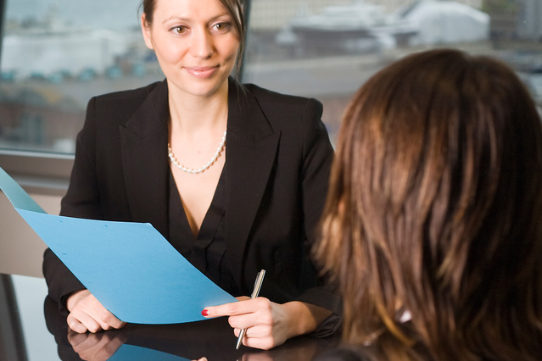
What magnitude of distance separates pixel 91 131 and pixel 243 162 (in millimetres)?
407

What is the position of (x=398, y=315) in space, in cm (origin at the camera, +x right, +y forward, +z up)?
(13, 71, -14)

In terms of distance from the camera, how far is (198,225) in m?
1.66

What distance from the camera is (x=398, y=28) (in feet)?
7.99

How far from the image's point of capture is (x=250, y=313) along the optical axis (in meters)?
1.25

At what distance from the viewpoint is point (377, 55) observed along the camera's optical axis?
8.13 feet

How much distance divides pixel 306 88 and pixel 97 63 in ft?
2.98

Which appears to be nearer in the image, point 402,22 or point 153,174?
point 153,174

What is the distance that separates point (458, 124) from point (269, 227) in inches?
40.1

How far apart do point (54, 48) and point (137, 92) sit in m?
1.29

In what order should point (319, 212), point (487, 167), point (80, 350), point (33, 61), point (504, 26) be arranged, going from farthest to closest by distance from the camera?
point (33, 61)
point (504, 26)
point (319, 212)
point (80, 350)
point (487, 167)

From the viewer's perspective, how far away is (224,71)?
1.59 m

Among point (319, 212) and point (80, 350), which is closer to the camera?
point (80, 350)

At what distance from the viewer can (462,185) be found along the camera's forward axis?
652mm

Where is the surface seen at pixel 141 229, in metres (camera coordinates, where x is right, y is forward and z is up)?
(-0.20, 1.07, -0.08)

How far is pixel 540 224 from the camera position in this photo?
704mm

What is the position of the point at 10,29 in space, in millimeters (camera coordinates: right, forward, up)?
(-1128, 2951, 656)

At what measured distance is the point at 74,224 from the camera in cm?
108

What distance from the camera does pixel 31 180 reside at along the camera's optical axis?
2.72 m

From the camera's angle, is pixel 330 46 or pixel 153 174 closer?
pixel 153 174

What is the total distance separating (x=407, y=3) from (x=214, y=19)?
1.08 m

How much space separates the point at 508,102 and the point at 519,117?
0.06 feet

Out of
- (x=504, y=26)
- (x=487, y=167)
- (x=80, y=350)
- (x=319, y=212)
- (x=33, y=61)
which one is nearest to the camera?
(x=487, y=167)
